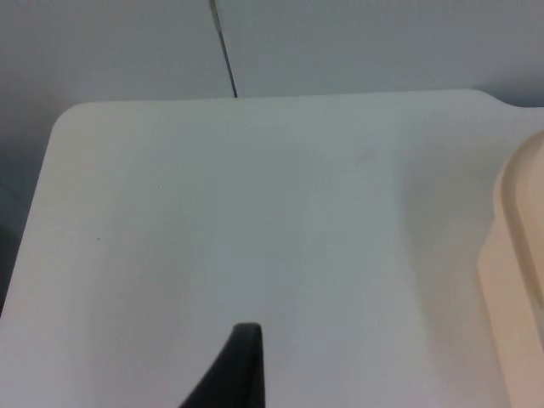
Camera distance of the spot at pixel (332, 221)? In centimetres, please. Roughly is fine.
51
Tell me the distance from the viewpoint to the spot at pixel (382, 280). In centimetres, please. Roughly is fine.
48
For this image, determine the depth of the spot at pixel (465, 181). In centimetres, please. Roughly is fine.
52
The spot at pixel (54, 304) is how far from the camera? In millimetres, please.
498
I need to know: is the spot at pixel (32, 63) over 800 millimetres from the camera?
No
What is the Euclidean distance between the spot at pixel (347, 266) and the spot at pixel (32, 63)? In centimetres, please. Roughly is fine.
39
